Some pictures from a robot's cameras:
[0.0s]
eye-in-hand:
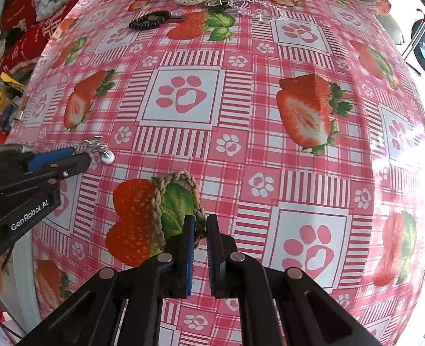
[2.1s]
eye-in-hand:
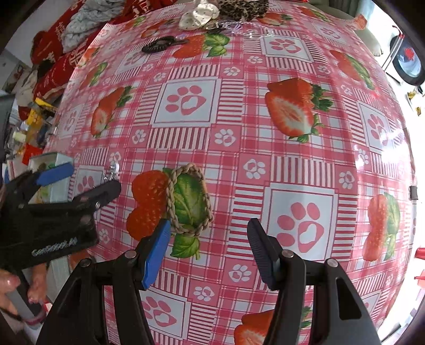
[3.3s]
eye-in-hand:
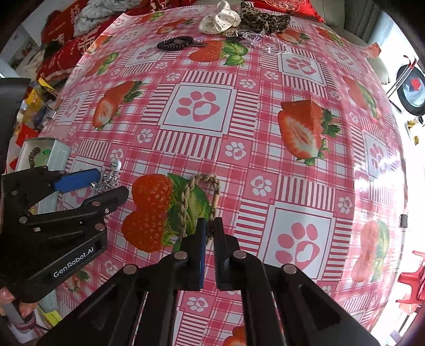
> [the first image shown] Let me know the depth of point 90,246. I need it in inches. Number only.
5.4
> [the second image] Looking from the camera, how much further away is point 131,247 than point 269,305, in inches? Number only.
1.4
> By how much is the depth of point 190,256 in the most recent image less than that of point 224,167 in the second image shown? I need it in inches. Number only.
2.7
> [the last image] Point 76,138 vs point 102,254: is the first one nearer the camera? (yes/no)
No
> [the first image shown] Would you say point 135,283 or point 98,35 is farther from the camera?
point 98,35
